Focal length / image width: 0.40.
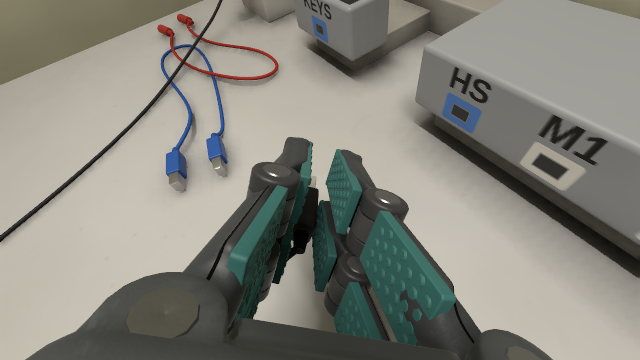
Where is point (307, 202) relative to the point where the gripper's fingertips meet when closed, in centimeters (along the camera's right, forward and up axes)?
(-0.3, 1.9, -0.1)

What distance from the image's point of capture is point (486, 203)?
0.20m

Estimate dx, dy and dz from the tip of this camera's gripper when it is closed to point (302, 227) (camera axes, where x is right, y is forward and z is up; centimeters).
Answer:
(-0.5, 1.0, -1.3)

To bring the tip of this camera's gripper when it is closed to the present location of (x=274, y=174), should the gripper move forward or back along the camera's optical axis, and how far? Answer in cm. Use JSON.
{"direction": "back", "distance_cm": 4.6}

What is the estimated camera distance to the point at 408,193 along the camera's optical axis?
212 mm

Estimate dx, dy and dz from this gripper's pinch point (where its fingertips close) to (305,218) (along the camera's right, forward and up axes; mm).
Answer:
(-4, 11, -8)

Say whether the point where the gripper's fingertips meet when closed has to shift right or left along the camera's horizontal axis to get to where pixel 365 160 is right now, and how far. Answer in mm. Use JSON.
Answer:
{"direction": "right", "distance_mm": 44}

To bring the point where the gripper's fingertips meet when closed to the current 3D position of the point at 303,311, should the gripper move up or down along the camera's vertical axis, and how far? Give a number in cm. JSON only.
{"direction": "down", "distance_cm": 7.4}

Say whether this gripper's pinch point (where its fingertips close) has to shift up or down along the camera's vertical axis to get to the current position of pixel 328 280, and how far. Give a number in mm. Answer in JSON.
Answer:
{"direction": "down", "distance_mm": 33}

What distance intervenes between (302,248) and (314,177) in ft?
0.15

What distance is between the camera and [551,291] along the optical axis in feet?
0.53

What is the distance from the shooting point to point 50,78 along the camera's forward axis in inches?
16.38

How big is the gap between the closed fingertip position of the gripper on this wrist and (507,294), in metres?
0.14

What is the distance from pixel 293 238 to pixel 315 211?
18 millimetres

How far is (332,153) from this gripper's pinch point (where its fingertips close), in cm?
12.5

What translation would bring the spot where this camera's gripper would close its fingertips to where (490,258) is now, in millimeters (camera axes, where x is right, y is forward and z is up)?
(115, 48, -40)

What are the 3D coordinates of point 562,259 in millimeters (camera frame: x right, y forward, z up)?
(153, 170, -50)

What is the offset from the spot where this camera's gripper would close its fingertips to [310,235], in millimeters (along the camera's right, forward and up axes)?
(-1, 15, -18)

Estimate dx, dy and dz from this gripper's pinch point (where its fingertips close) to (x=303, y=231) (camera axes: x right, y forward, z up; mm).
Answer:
(-5, 11, -15)
